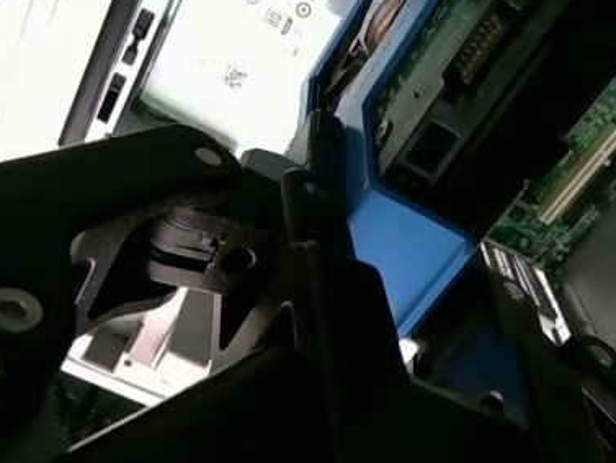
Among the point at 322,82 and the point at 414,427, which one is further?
the point at 322,82

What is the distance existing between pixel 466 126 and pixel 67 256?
0.075 m

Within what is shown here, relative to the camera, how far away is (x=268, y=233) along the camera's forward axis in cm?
11.0

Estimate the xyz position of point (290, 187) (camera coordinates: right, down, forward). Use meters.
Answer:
(-0.003, -0.008, 0.117)

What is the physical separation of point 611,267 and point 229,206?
406 millimetres

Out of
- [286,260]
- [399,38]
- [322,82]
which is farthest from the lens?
[322,82]

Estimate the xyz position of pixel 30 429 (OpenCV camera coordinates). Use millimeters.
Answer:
(-30, 21, 71)

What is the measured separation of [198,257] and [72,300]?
0.119ft

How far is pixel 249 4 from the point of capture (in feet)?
0.957

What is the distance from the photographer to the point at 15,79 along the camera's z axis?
488 mm

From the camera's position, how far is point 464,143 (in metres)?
0.121

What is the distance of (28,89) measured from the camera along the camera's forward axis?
0.491 metres

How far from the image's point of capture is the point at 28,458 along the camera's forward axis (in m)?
0.068

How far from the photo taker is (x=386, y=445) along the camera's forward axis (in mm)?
72

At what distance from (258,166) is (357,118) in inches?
1.43

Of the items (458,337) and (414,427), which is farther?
(458,337)

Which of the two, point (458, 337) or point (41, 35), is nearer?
point (458, 337)

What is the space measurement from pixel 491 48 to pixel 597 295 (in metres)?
0.379

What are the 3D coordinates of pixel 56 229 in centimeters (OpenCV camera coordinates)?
(-3.1, 0.0, 8.1)

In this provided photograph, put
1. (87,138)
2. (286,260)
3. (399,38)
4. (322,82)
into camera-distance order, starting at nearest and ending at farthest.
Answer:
(286,260) < (399,38) < (322,82) < (87,138)

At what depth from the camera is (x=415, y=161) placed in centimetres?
12.5

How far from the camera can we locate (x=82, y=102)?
30.8 centimetres

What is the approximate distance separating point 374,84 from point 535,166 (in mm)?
48
